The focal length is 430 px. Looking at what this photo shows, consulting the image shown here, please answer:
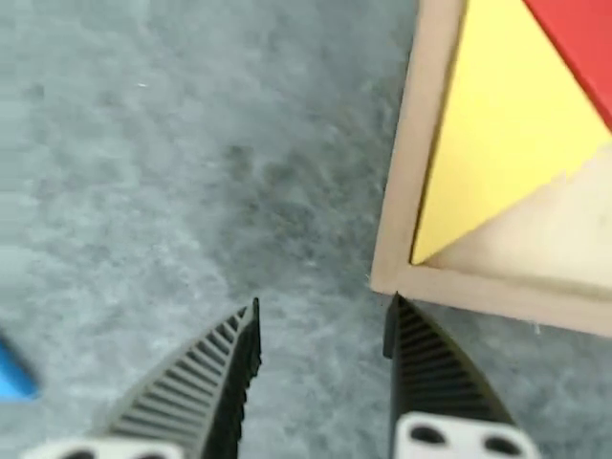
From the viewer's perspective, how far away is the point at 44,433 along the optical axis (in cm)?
15.5

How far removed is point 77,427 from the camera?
152 mm

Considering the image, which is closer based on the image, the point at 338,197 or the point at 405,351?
the point at 405,351

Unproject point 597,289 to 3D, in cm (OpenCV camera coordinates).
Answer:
(8.9, 1.8, 13.2)

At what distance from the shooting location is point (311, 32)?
0.429 ft

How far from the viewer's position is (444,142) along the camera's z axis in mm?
124

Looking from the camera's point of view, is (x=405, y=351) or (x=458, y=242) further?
(x=458, y=242)

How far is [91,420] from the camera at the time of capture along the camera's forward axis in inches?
5.96

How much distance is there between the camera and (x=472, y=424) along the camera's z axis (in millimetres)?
75

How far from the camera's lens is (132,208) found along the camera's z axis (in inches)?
5.62

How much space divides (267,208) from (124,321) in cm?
6.2

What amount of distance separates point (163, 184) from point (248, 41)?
0.170 feet

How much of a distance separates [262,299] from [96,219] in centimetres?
6.2

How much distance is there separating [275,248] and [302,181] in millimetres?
23

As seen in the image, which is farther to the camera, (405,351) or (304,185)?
(304,185)

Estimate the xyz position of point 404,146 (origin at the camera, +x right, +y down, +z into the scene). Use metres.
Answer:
(0.030, -0.025, 0.129)

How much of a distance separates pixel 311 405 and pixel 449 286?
60 mm

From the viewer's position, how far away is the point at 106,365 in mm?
149

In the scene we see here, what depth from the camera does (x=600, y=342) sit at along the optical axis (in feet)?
0.434

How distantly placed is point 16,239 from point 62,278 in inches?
0.83

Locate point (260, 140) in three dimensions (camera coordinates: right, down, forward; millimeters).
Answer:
(-13, -29, 136)
